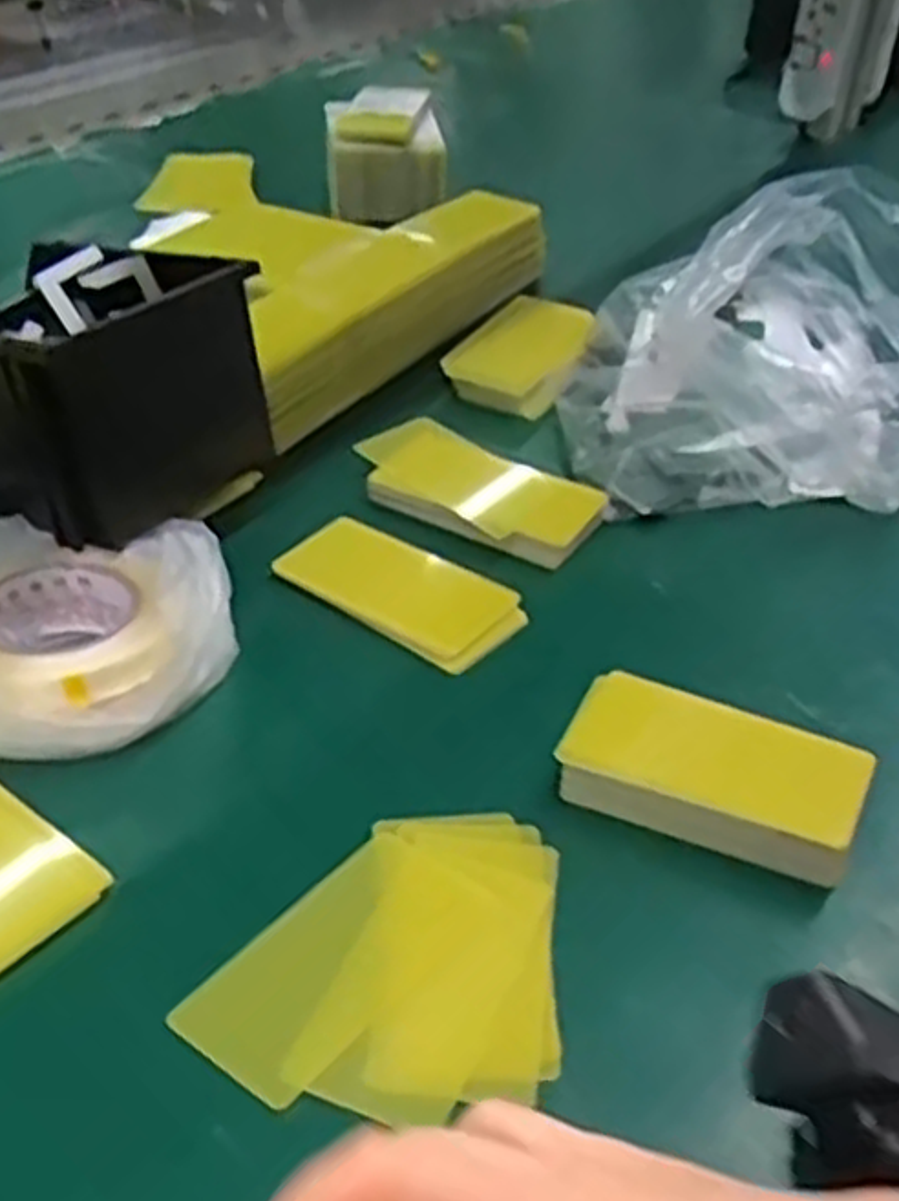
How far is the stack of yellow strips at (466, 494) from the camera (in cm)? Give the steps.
Edge pixels: (361, 444), (586, 538)
Real size ~ 16.2 cm
Apparent size = sqrt((586 - 361)**2 + (538 - 444)**2) = 244 px
Focal length ~ 1170 px
Depth = focal length * real size / apparent size = 1170 * 16.2 / 244 = 77.7 cm
